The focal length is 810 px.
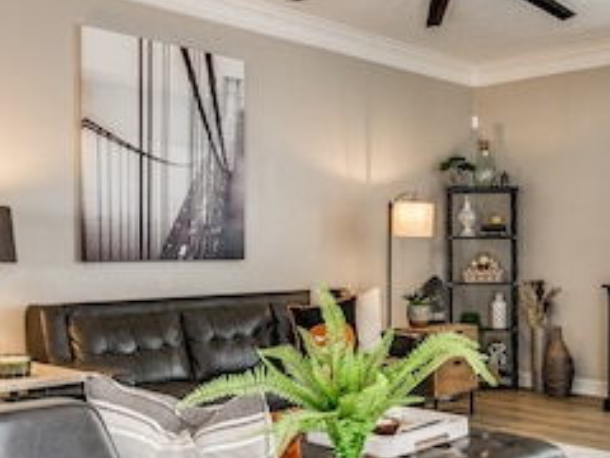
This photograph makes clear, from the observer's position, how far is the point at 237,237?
5.54m

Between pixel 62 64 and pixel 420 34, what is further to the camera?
pixel 420 34

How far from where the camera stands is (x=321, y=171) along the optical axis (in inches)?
239

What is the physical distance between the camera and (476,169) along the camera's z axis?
685cm

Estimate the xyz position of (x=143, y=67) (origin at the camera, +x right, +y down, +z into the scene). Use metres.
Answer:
(-0.91, -0.96, 5.12)

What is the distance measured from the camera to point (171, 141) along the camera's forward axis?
5.24m

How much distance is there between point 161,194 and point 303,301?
3.71 ft

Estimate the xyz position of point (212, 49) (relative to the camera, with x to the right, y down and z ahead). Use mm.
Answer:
(-560, -1158, 5484)

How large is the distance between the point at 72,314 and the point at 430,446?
7.27 ft

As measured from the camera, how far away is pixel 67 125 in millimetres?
4865

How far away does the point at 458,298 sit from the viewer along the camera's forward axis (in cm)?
705

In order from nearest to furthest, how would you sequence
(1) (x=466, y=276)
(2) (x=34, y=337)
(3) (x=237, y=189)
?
(2) (x=34, y=337), (3) (x=237, y=189), (1) (x=466, y=276)

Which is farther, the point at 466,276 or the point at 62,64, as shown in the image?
the point at 466,276

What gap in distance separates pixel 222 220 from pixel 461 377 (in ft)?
6.49

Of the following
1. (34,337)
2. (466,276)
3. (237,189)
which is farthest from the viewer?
(466,276)

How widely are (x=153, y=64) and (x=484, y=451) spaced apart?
128 inches

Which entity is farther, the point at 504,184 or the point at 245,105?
the point at 504,184

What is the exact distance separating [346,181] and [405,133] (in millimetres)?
765

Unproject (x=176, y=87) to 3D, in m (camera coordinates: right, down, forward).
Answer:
(-0.75, -0.87, 5.27)

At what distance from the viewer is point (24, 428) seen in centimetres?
163

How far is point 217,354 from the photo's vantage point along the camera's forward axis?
15.7 ft

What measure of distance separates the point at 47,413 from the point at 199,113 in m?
3.86

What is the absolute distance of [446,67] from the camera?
6912 millimetres
